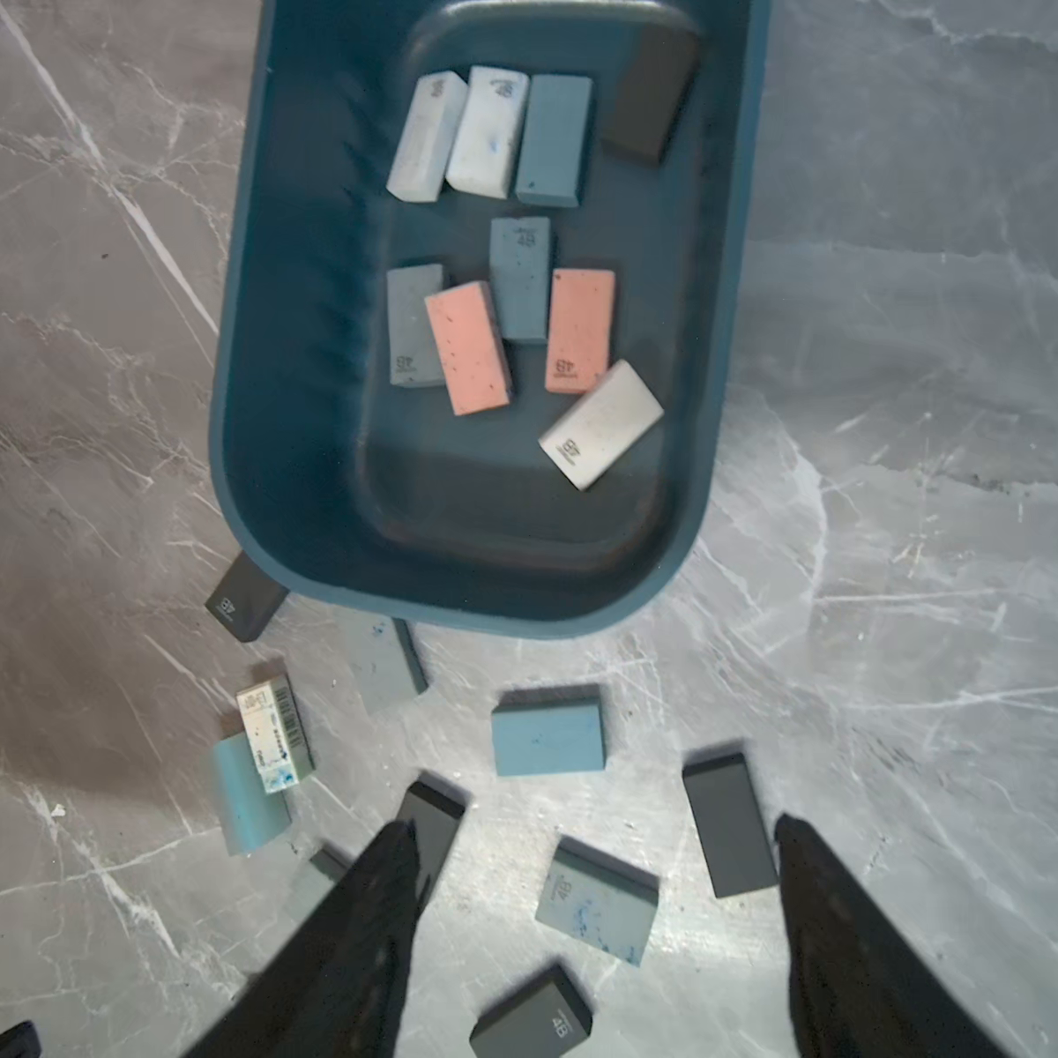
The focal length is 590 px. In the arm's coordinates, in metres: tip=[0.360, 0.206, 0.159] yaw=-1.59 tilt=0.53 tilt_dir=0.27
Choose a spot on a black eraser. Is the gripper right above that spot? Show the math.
Black eraser: pixel (647, 97)
Going straight down, the gripper lands at: (658, 667)
Error right in the image ≈ -0.005 m
Error up in the image ≈ 0.208 m
Image right, in the arm's axes = (cos(yaw), sin(yaw)) = (cos(-1.59), sin(-1.59)) = (-0.019, -1.000)
Image up, in the arm's axes = (-sin(yaw), cos(yaw)) = (1.000, -0.019)
Move = error right * image right + error up * image up = -0.005 * (-0.019, -1.000) + 0.208 * (1.000, -0.019) = (0.208, 0.001) m
New position = tip + move = (0.360, 0.206) + (0.208, 0.001) = (0.568, 0.207) m
Distance to move = sqrt(0.208^2 + 0.001^2) = 0.208 m
Lined up (within 0.02 m)? 0.208 >= 0.02, so no
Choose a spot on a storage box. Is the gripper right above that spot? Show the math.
Storage box: pixel (291, 386)
Going straight down, the gripper lands at: (658, 667)
Error right in the image ≈ -0.135 m
Error up in the image ≈ 0.099 m
Image right, in the arm's axes = (cos(yaw), sin(yaw)) = (cos(-1.59), sin(-1.59)) = (-0.019, -1.000)
Image up, in the arm's axes = (-sin(yaw), cos(yaw)) = (1.000, -0.019)
Move = error right * image right + error up * image up = -0.135 * (-0.019, -1.000) + 0.099 * (1.000, -0.019) = (0.102, 0.133) m
New position = tip + move = (0.360, 0.206) + (0.102, 0.133) = (0.462, 0.339) m
Distance to move = sqrt(0.102^2 + 0.133^2) = 0.168 m
Lined up (within 0.02 m)? 0.168 >= 0.02, so no
